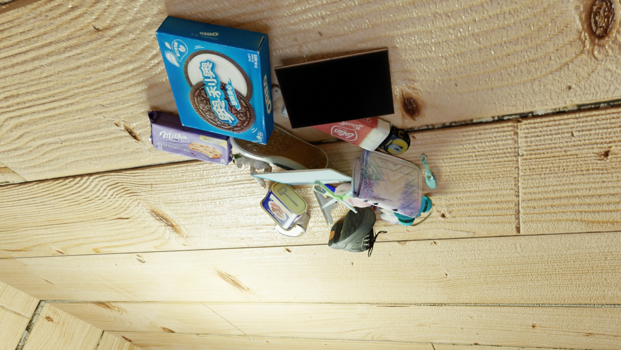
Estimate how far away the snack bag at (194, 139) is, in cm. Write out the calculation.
Endpoints: (151, 128), (231, 148)
Physical size ≈ 19.3 cm
Size in pixels = √((231 − 151)² + (148 − 128)²) = 82 px
Focal length ≈ 450 px
Depth = focal length × physical size / size in pixels = 450 × 19.3 / 82 = 105.9 cm
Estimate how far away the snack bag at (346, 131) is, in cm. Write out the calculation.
Endpoints: (310, 126), (373, 151)
Physical size ≈ 14.1 cm
Size in pixels = √((373 − 310)² + (151 − 126)²) = 68 px
Depth = focal length × physical size / size in pixels = 450 × 14.1 / 68 = 93.3 cm
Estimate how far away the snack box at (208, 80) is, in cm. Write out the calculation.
Endpoints: (167, 17), (265, 143)
Physical size ≈ 31.0 cm
Size in pixels = √((265 − 167)² + (143 − 17)²) = 160 px
Depth = focal length × physical size / size in pixels = 450 × 31.0 / 160 = 87.2 cm
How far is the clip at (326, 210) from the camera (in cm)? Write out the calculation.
Endpoints: (314, 190), (328, 225)
Physical size ≈ 10.0 cm
Size in pixels = √((328 − 314)² + (225 − 190)²) = 38 px
Depth = focal length × physical size / size in pixels = 450 × 10.0 / 38 = 118.4 cm
